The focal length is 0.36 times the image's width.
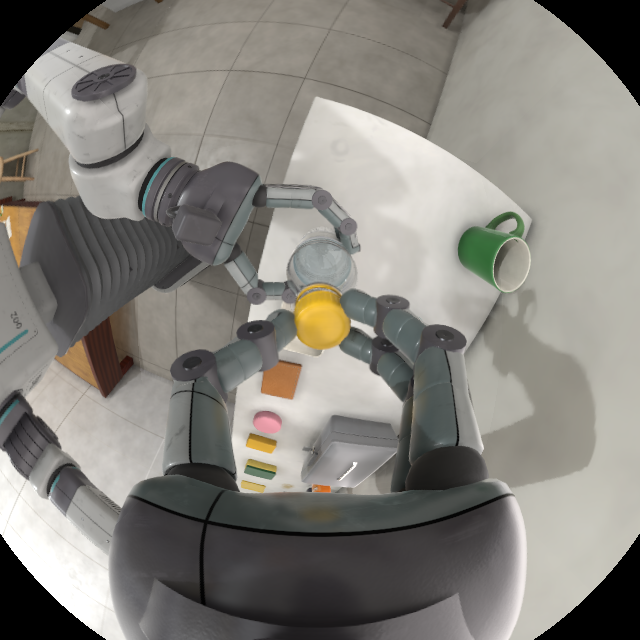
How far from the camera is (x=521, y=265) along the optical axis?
9.32 inches

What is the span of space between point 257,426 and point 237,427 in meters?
0.087

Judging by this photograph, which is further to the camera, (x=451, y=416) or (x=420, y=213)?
(x=420, y=213)

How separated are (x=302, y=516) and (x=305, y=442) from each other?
0.597m

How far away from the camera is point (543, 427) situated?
0.617ft

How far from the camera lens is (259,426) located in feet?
1.566

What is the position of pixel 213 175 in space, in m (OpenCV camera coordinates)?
(-0.082, -0.111, 0.141)

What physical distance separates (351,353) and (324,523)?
0.334 feet

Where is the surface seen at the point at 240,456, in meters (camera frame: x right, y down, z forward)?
(-0.246, 0.423, 0.604)

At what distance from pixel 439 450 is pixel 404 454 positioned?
0.028 metres

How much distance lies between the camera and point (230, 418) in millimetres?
1510

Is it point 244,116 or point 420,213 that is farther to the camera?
point 244,116

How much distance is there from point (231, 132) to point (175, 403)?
4.070ft

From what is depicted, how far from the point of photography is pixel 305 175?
0.268 m

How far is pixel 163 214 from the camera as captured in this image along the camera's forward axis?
0.458 ft

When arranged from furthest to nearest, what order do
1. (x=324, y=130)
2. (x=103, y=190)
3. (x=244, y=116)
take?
(x=244, y=116) → (x=324, y=130) → (x=103, y=190)

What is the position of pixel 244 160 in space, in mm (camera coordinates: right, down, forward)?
(-357, -753, 875)

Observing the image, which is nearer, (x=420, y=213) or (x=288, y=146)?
(x=420, y=213)

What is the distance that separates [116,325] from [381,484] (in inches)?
77.64

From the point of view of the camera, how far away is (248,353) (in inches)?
3.68

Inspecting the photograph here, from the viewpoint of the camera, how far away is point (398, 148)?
0.801 feet

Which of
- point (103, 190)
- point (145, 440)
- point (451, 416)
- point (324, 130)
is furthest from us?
point (145, 440)

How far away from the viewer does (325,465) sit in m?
0.460
